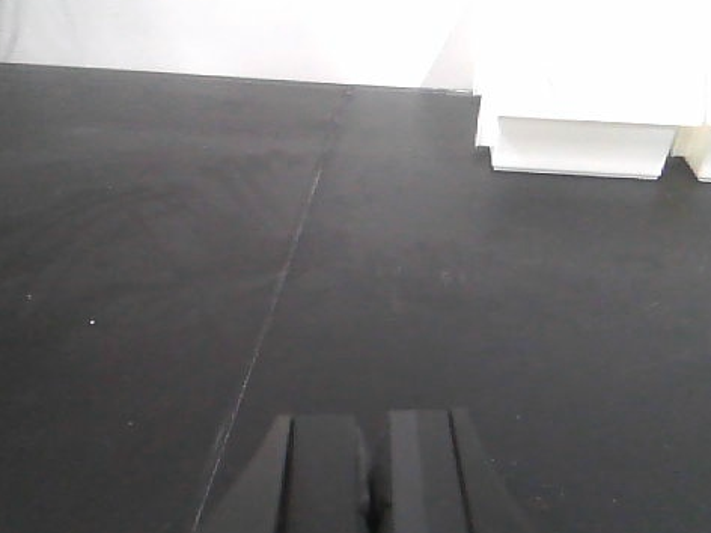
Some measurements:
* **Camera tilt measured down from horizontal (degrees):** 31°
